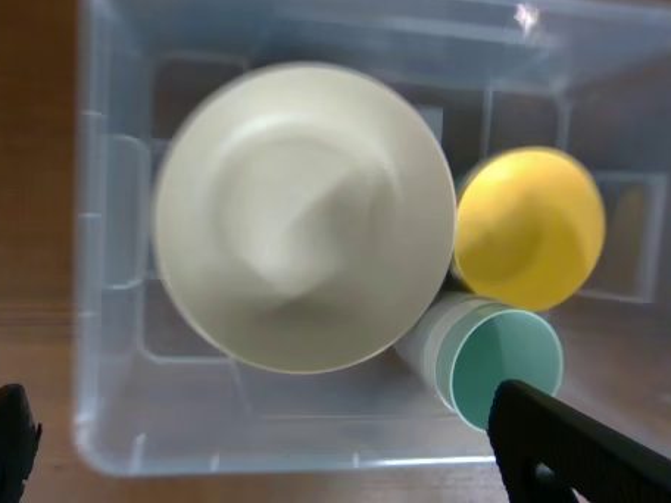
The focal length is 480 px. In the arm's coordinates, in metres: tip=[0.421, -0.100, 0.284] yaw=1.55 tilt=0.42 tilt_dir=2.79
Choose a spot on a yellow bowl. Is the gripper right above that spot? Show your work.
Yellow bowl: pixel (529, 221)
Spot straight below the gripper: (216, 265)
Gap right in the image ≈ 0.248 m
Gap up in the image ≈ 0.034 m
Image right, in the arm's axes = (cos(yaw), sin(yaw)) = (cos(1.55), sin(1.55)) = (0.021, 1.000)
Image up, in the arm's axes = (-sin(yaw), cos(yaw)) = (-1.000, 0.021)
Move = gap right × image right + gap up × image up = 0.248 × (0.021, 1.000) + 0.034 × (-1.000, 0.021) = (-0.029, 0.249) m
Goal = tip + move = (0.421, -0.100) + (-0.029, 0.249) = (0.392, 0.149) m
Length of the move = √((-0.029)² + 0.249²) = 0.251 m
Lined up (within 0.02 m)? 0.251 ≥ 0.02, so no
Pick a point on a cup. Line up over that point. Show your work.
Cup: pixel (503, 336)
Spot straight below the gripper: (216, 265)
Gap right in the image ≈ 0.177 m
Gap up in the image ≈ -0.036 m
Image right, in the arm's axes = (cos(yaw), sin(yaw)) = (cos(1.55), sin(1.55)) = (0.021, 1.000)
Image up, in the arm's axes = (-sin(yaw), cos(yaw)) = (-1.000, 0.021)
Move = gap right × image right + gap up × image up = 0.177 × (0.021, 1.000) + (-0.036) × (-1.000, 0.021) = (0.040, 0.176) m
Goal = tip + move = (0.421, -0.100) + (0.040, 0.176) = (0.461, 0.076) m
Length of the move = √(0.040² + 0.176²) = 0.180 m
Lined up to begin with (within 0.02 m)? 0.180 ≥ 0.02, so no
